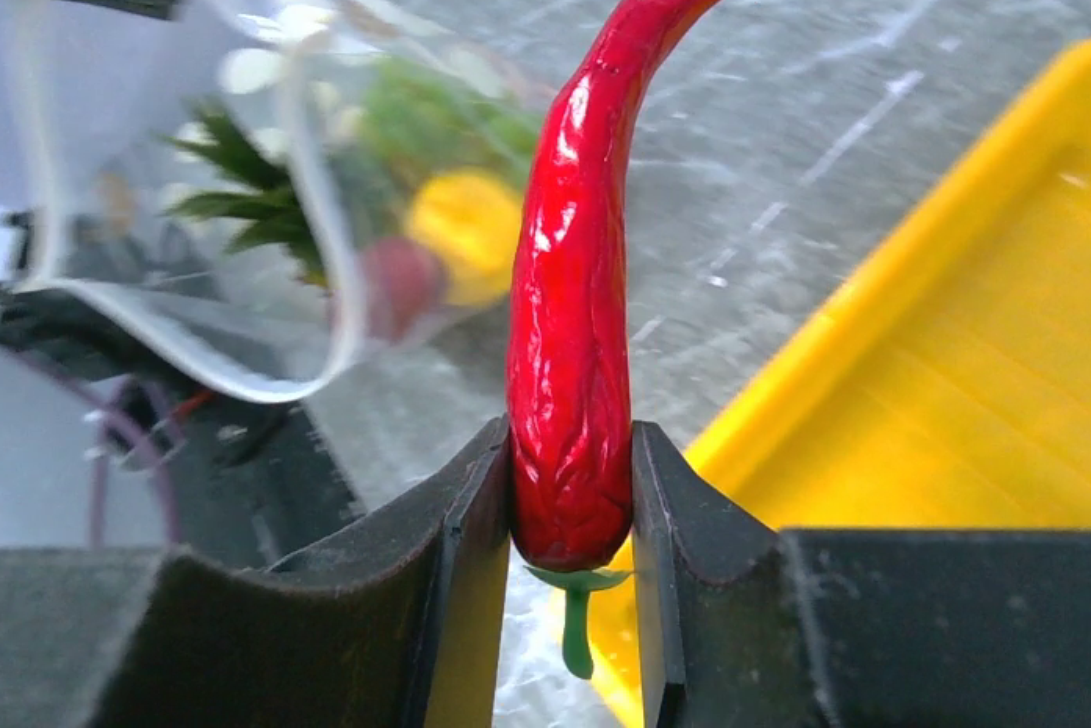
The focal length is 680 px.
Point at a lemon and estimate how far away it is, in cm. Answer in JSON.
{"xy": [465, 215], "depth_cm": 34.9}
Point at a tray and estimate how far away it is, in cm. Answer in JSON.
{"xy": [1008, 387], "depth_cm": 32.6}
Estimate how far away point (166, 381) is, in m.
0.488
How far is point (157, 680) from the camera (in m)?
0.033
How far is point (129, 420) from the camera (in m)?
0.511
